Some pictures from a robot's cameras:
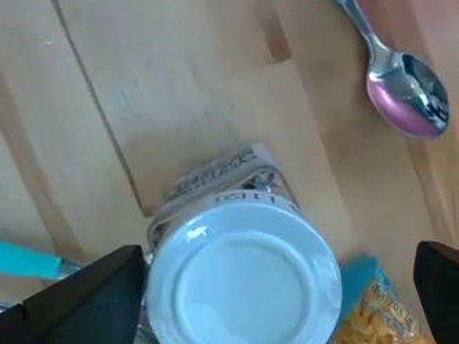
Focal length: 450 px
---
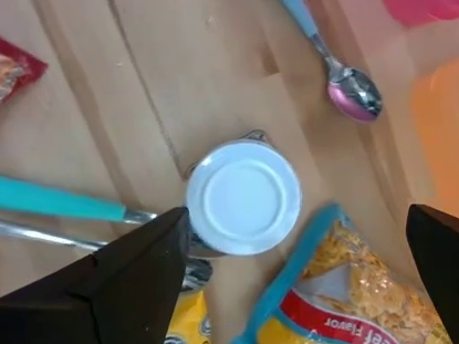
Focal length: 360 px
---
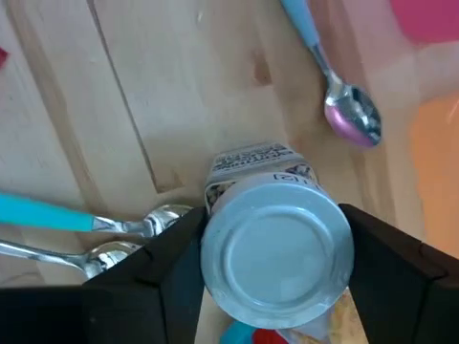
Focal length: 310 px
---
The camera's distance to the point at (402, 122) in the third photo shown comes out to 191 mm.
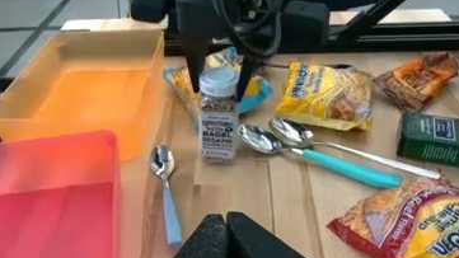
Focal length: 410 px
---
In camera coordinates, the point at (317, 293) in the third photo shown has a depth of 90 mm.
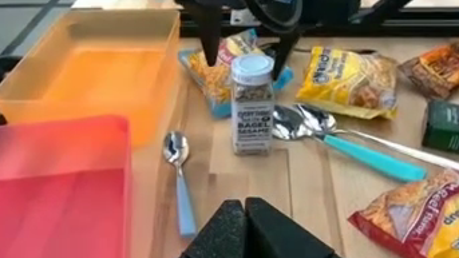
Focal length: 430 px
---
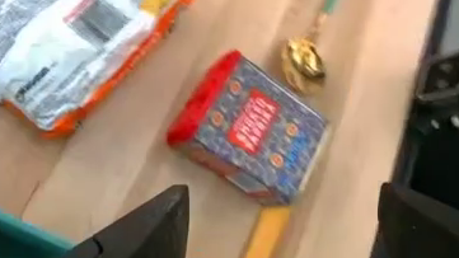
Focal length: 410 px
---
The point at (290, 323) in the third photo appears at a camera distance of 93 mm.
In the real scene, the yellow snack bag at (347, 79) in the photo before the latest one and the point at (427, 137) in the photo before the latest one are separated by 116 mm, point to point.
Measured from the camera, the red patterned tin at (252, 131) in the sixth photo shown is 244 mm away.
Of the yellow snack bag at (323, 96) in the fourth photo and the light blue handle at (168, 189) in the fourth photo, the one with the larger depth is the yellow snack bag.
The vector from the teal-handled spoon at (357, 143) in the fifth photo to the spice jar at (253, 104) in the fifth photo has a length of 141 mm.
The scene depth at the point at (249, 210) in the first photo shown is 97 mm.
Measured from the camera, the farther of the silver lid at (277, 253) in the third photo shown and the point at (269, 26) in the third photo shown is the point at (269, 26) in the third photo shown.
